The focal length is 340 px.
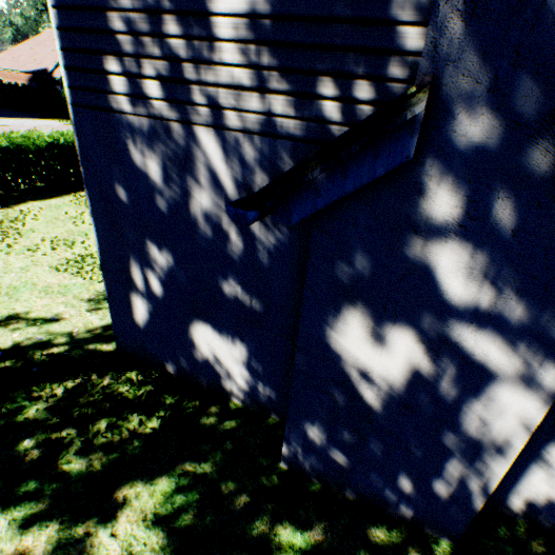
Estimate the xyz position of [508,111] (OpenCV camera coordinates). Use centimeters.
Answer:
(128, -91, 184)

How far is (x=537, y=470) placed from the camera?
3.22 metres

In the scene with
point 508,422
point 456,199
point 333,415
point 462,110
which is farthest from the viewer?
point 333,415

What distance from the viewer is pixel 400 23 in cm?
239

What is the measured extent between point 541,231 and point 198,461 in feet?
13.3

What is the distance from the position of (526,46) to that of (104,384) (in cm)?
555

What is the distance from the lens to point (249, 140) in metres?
3.19

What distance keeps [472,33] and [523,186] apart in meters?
0.88

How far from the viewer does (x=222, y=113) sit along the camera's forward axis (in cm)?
319

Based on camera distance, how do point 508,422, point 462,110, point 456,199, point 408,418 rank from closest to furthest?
point 462,110, point 456,199, point 508,422, point 408,418

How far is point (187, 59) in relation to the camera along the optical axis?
3140 mm

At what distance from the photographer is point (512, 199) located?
6.50ft

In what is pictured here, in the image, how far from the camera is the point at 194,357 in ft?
15.6

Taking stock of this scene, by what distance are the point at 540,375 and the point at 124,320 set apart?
4997 mm

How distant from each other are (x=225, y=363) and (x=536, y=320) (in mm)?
3514

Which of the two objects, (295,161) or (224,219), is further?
(224,219)

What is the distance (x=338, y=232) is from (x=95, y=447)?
12.6 ft

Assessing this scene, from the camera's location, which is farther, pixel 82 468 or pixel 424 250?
pixel 82 468

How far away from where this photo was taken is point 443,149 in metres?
2.04

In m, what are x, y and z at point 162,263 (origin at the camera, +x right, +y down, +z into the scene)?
(-1.42, -0.16, 4.29)

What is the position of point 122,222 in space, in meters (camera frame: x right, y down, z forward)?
(-1.89, -0.66, 4.30)

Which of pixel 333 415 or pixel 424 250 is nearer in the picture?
pixel 424 250

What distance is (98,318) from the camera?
6.32 metres
